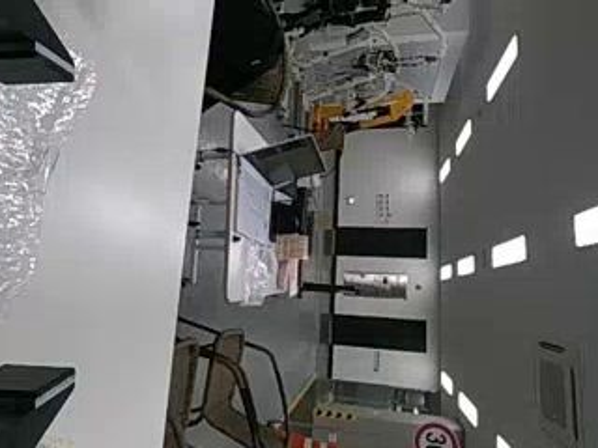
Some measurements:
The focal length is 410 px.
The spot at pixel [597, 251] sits 10.6 ft from the camera.
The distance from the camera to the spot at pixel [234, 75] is 4.8 ft.
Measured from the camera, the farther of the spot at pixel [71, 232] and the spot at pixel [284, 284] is the spot at pixel [284, 284].
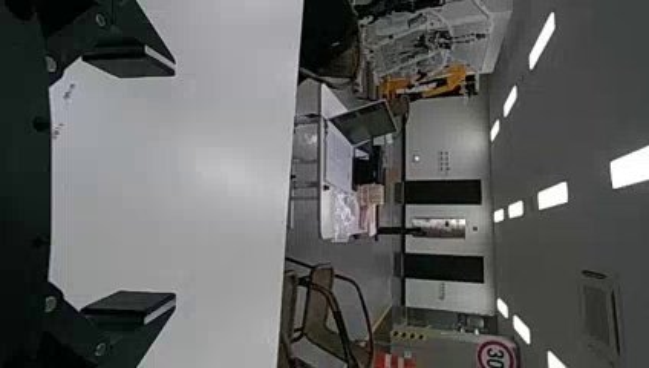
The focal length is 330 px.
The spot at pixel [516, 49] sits 21.8 ft from the camera.
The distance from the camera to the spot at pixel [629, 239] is 9.7 ft.
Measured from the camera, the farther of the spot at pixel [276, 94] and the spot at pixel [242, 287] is the spot at pixel [276, 94].
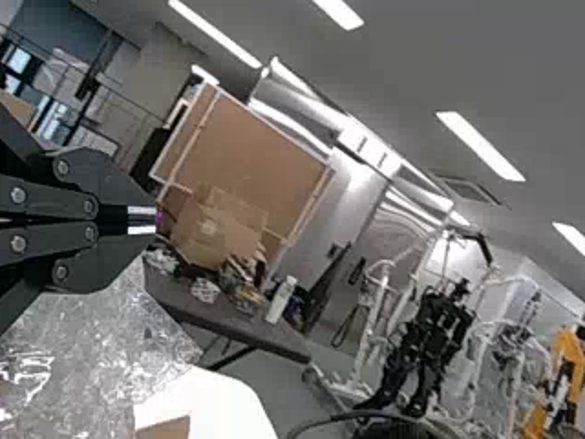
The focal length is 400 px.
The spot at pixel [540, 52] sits 7.8 ft from the camera.
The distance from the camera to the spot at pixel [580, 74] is 7.7 ft.
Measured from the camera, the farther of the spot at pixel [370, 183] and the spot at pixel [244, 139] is the spot at pixel [370, 183].
